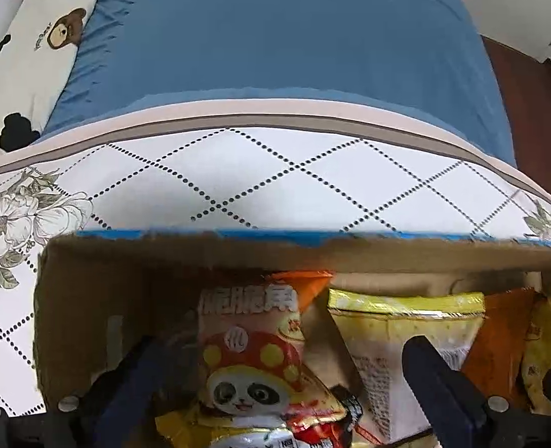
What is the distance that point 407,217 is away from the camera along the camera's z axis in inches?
7.99

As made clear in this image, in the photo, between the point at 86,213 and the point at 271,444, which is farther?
the point at 86,213

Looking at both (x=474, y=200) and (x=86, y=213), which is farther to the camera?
(x=474, y=200)

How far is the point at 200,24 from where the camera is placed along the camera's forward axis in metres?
0.649

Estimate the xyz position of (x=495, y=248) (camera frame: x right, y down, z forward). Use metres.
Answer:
(0.076, 0.007, 0.088)

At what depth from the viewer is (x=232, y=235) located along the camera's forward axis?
77 millimetres

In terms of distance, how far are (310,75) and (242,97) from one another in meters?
0.435

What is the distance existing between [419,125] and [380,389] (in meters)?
0.227

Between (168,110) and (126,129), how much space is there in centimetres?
3.9

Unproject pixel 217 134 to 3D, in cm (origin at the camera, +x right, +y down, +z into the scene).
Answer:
(-4.3, -6.7, 22.2)

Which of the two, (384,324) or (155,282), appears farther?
(155,282)

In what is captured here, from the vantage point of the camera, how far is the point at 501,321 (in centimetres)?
15.8

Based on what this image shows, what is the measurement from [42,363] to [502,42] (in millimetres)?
2203

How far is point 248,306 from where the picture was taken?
0.135m

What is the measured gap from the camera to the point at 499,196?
0.237 metres

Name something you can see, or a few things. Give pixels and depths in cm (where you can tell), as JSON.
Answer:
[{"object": "orange panda-print snack bag", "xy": [259, 357], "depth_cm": 12.5}, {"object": "long white bear-print pillow", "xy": [36, 32]}, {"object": "blue bedsheet", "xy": [279, 32], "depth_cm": 64.3}]

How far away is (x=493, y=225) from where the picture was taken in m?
0.212

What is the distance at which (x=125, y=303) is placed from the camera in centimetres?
13.2
